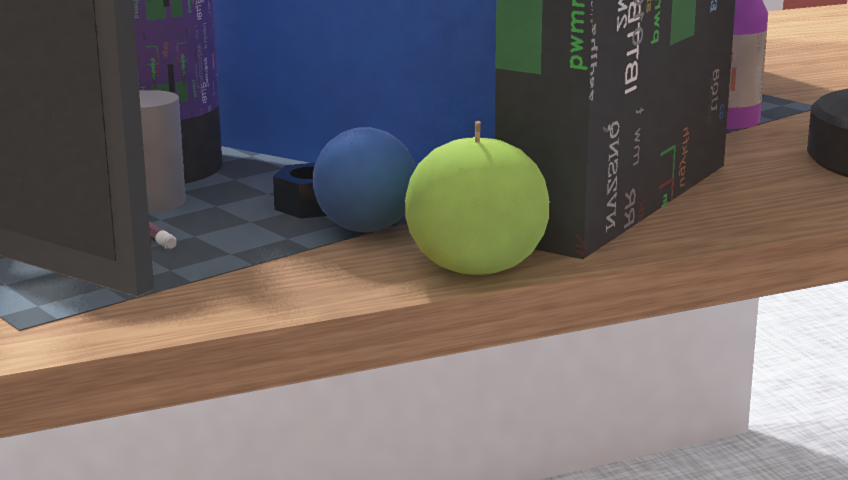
I'd like to know which is nearer the camera: the surface at column 507, row 22 or the surface at column 702, row 95. The surface at column 507, row 22
How do the surface at column 546, row 151 and the surface at column 698, row 181 compare, which is closer to the camera? The surface at column 546, row 151
How far is the surface at column 702, row 95 from the ball seen at column 363, row 179? 222mm
If I'm looking through this camera, how far away is the surface at column 385, row 172? 738mm
is the ball seen at column 363, row 179 further away than 300mm from cam Yep
How far does the camera sit from the surface at column 11, row 237? 513mm
How far apart are the surface at column 546, row 151 and the surface at column 11, row 237 in real space, point to point? 300mm
